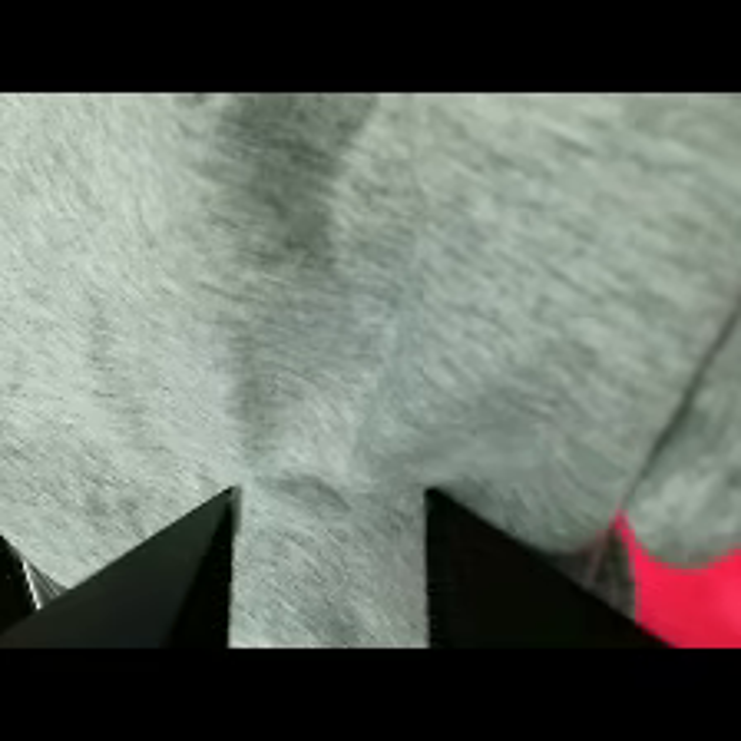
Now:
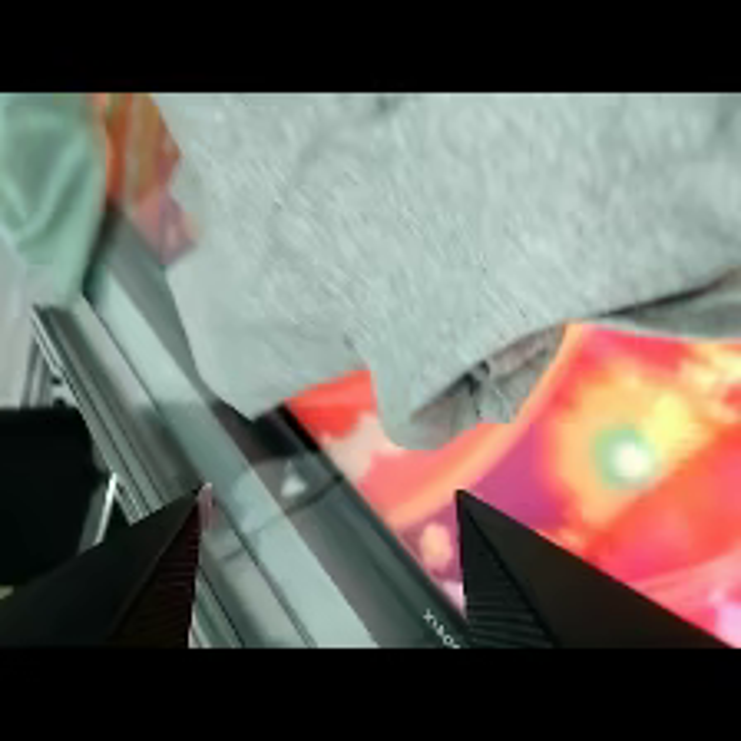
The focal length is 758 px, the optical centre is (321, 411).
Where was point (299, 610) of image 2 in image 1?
hidden
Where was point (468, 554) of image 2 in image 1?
on the gripper
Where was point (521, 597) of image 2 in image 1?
on the gripper
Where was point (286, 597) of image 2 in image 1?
hidden
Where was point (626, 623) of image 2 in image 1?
on the gripper
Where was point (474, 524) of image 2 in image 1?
on the gripper
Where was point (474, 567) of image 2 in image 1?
on the gripper
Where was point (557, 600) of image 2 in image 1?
on the gripper
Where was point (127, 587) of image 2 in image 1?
on the gripper
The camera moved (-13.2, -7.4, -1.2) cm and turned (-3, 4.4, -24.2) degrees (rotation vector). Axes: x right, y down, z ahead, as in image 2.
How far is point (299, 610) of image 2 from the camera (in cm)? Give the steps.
Same point in image 1: hidden, so can't triangulate
Depth by eye ≈ 42.0 cm
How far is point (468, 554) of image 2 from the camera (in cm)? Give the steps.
Same point in image 1: it moves with the camera, so can't triangulate
Depth by eye ≈ 18.3 cm
